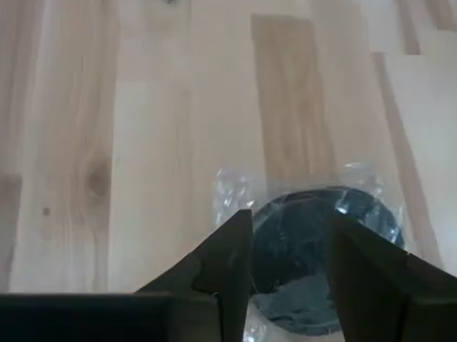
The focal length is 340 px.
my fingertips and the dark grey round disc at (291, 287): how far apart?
The gap is 7.7 cm.
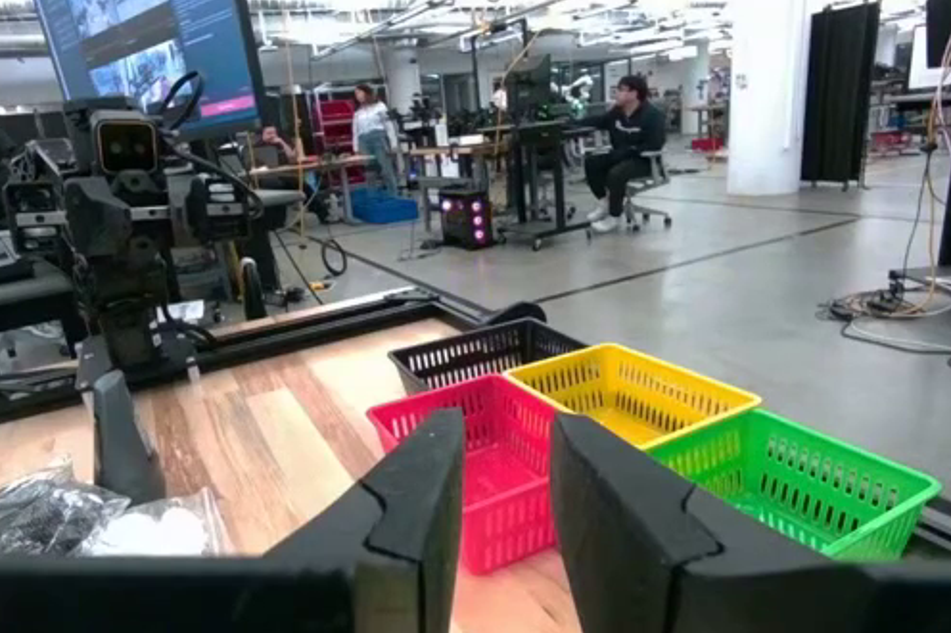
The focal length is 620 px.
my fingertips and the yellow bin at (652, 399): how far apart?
The gap is 40.9 cm.
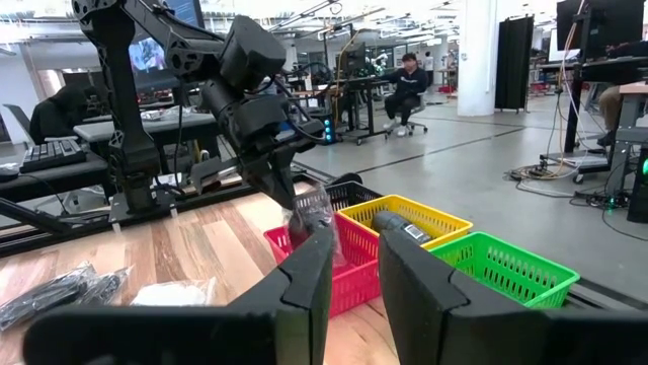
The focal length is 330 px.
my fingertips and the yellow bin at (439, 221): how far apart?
The gap is 37.8 cm.
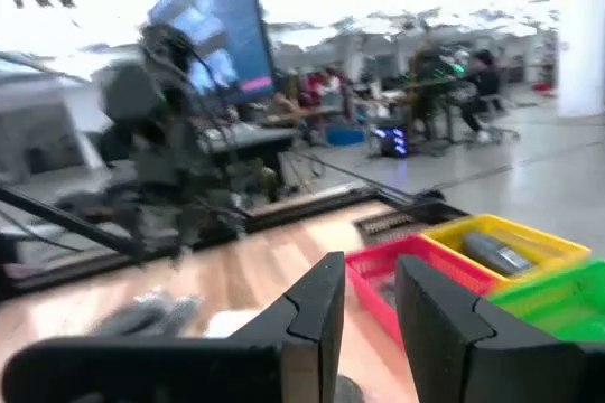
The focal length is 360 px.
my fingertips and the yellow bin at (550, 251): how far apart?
The gap is 38.5 cm.
